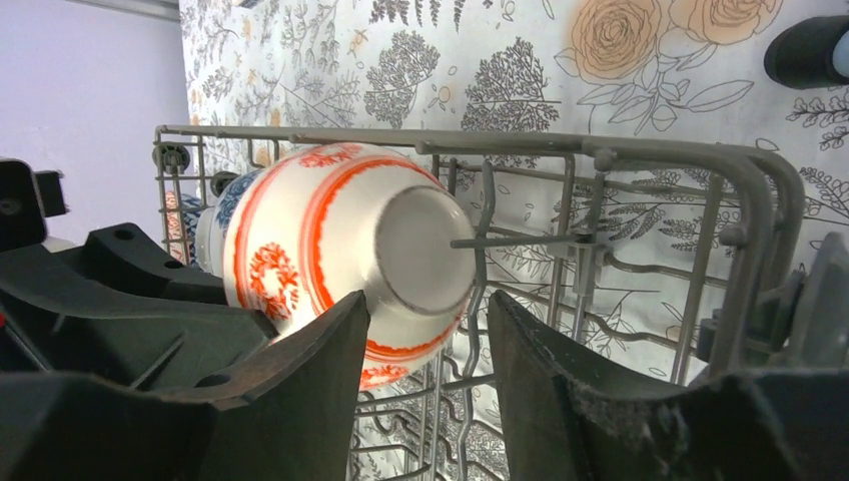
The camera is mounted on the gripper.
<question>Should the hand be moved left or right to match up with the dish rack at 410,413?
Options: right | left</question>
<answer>left</answer>
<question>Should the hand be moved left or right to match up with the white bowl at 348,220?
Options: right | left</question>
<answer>left</answer>
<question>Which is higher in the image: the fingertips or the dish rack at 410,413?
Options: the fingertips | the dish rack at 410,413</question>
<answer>the fingertips</answer>
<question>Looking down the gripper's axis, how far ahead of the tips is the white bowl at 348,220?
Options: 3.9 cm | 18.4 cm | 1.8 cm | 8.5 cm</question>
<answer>1.8 cm</answer>
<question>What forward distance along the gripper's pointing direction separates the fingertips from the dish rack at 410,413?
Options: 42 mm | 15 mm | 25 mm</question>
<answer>25 mm</answer>
